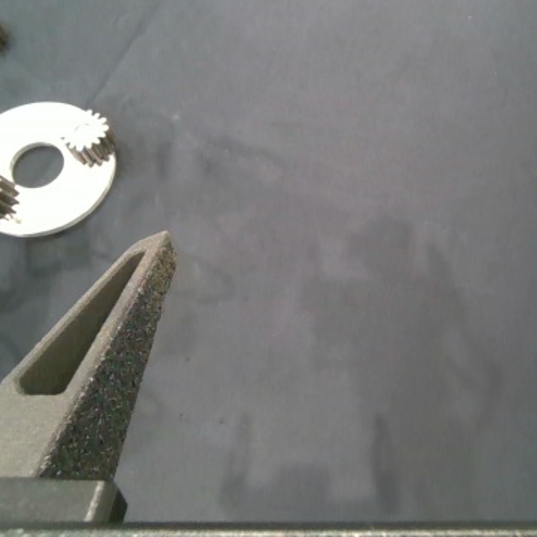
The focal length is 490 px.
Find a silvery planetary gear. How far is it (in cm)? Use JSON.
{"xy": [90, 140], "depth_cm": 43.1}
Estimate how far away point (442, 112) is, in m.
0.492
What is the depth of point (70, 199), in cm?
43.7
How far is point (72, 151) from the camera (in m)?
0.436
